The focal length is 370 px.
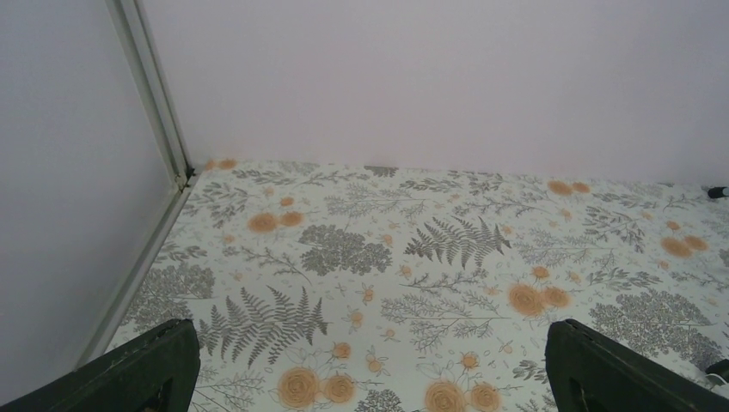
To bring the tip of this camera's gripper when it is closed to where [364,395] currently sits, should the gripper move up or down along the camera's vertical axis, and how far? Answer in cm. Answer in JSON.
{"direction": "down", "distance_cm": 15.4}

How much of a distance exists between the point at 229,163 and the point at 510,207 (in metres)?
0.469

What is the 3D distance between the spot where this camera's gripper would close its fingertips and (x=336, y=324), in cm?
34.2

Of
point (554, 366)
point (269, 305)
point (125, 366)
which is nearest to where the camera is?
point (125, 366)

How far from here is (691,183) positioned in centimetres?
66.9

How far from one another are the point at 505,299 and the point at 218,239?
382 mm

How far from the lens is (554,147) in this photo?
62.0cm

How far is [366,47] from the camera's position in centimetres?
51.4

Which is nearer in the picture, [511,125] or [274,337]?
[274,337]

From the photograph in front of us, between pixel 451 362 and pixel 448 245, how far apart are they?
0.169m

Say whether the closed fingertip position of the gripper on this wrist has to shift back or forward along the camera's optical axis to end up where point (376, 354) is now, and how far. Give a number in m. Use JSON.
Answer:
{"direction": "forward", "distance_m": 0.302}

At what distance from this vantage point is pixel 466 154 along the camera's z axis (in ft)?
2.078

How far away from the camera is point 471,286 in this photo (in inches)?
18.62

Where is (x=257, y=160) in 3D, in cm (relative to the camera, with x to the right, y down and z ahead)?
(-18.6, -7.6, 63.9)

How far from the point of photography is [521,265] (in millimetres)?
503

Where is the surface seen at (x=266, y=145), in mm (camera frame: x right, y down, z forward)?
(-166, -100, 624)

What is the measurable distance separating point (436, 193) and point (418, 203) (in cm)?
4.3

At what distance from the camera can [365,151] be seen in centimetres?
63.2

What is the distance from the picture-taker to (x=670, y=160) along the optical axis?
635mm

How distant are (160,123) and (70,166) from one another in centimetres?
18.3

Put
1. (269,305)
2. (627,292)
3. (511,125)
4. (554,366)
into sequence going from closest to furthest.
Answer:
(554,366) < (269,305) < (627,292) < (511,125)

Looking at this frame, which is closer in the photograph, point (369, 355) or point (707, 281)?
point (369, 355)

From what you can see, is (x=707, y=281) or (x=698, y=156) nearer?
(x=707, y=281)

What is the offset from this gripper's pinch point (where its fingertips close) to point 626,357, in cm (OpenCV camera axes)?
(4.7, -0.6, -2.6)

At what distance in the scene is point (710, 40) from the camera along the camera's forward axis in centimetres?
49.9

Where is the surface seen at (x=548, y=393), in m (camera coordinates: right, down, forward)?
(0.187, 0.194, 0.378)

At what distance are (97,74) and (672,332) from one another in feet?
2.466
